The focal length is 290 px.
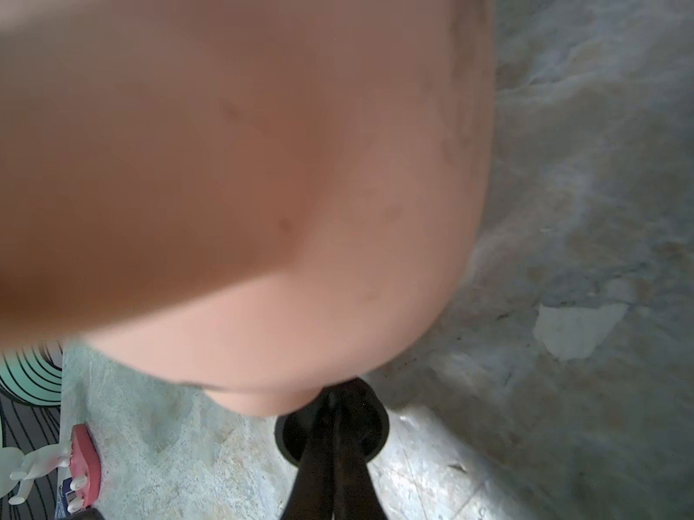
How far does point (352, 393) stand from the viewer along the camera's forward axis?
0.09 m

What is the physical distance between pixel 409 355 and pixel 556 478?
4.8cm

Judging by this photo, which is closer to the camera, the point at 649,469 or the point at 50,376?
the point at 649,469

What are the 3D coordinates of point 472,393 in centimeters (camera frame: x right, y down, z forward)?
(3.9, 3.9, 9.6)

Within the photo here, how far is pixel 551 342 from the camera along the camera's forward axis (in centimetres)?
8.6

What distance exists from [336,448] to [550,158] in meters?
0.10

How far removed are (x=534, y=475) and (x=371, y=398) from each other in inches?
1.90

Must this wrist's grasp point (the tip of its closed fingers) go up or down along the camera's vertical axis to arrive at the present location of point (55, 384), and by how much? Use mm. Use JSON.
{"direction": "down", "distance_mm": 138}

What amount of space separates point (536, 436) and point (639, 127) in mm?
81

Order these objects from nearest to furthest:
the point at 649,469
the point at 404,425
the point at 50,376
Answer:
the point at 649,469, the point at 404,425, the point at 50,376

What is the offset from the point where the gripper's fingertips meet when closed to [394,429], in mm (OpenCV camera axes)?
(23, 8, 13)

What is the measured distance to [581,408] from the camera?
82 millimetres

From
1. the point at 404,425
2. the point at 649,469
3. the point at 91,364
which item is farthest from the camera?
the point at 91,364

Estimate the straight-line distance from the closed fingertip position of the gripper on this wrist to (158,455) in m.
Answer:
0.19

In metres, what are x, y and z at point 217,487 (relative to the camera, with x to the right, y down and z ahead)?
(-0.075, 0.123, 0.165)

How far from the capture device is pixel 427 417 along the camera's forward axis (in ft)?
0.34

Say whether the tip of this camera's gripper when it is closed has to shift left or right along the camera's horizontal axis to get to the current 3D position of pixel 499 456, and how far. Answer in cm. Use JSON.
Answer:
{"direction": "right", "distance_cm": 5.1}

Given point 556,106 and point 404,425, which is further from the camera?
point 404,425

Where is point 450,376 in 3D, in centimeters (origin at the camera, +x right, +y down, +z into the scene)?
(3.4, 3.6, 9.9)

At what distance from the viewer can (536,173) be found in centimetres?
8.9

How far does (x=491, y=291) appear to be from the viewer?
9.4 centimetres

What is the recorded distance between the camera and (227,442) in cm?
16.1

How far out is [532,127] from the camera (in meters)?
0.09

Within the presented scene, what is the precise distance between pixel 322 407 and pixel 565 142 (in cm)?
10.0

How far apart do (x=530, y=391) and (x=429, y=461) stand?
40mm

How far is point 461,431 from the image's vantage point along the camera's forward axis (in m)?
0.10

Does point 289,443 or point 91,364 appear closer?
point 289,443
